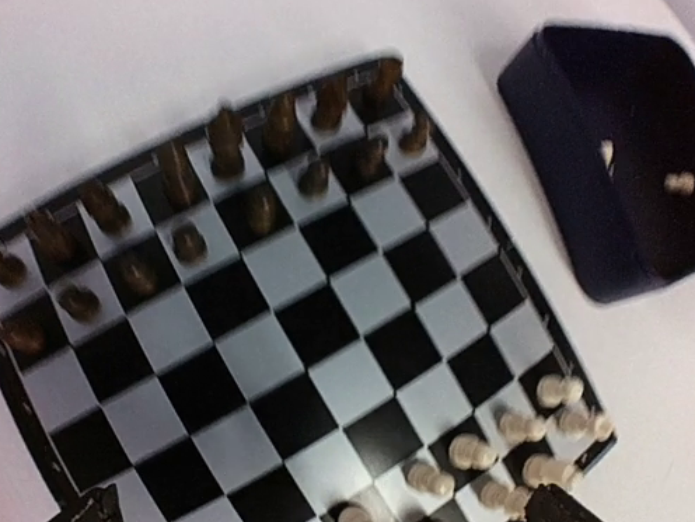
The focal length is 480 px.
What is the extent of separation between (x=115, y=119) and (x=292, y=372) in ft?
0.578

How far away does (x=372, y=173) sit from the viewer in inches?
9.97

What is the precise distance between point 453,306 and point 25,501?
0.816 feet

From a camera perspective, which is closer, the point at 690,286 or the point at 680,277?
the point at 680,277

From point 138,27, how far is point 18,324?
20.3cm

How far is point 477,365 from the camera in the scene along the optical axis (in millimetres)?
239

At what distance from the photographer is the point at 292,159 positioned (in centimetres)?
24.7

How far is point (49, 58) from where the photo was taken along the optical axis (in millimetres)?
249

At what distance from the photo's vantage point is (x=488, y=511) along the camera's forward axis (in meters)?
0.219

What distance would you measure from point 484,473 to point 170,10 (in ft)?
1.120

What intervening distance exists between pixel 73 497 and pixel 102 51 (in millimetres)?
261

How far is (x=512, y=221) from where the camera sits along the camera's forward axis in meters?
0.285

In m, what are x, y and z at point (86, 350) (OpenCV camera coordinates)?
(-0.123, 0.042, 0.199)

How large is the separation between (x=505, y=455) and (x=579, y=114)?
197 mm

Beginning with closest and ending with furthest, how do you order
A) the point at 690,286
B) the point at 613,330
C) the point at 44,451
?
the point at 44,451 → the point at 613,330 → the point at 690,286

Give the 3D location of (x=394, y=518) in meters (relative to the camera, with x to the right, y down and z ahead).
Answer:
(0.024, 0.125, 0.209)

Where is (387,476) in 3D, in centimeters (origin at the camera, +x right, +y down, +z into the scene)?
(2.0, 10.4, 21.4)

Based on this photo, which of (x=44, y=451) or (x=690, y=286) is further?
(x=690, y=286)

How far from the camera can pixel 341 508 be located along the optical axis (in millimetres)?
206

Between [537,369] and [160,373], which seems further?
[537,369]

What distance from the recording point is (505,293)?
0.834 ft

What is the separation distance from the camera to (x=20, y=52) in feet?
0.807

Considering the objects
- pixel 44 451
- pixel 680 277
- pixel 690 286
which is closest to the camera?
pixel 44 451
